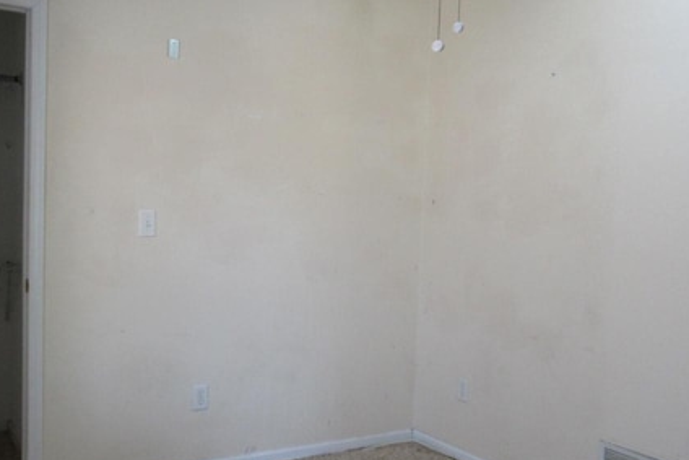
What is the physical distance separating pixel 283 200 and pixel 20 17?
1.63 metres

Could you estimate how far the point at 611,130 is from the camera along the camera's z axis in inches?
114

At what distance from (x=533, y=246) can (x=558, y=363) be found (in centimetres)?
51

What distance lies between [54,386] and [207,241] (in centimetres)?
88

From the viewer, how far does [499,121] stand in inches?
133

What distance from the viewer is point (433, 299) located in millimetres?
3768

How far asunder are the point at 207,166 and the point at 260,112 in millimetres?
365

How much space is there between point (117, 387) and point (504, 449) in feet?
5.77

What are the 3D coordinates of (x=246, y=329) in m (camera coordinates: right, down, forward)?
(-0.46, 0.47, 3.41)

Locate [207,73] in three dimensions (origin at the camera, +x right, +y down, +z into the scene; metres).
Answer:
(-0.61, -0.69, 3.25)

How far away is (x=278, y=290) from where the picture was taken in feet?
11.4

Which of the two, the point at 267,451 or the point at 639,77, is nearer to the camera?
the point at 639,77

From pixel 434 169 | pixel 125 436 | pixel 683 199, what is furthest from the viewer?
pixel 434 169

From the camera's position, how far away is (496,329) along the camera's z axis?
11.1ft

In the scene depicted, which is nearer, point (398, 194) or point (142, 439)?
point (142, 439)

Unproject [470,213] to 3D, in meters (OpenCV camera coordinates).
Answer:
(0.60, -0.08, 3.53)

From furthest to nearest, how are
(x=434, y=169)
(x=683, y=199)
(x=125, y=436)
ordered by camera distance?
(x=434, y=169) → (x=125, y=436) → (x=683, y=199)

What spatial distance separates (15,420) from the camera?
146 inches

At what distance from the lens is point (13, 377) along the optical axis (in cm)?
387

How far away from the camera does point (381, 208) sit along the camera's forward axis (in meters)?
3.74

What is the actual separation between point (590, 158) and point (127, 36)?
6.45ft

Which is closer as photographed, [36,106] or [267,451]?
[36,106]

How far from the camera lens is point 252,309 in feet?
11.2
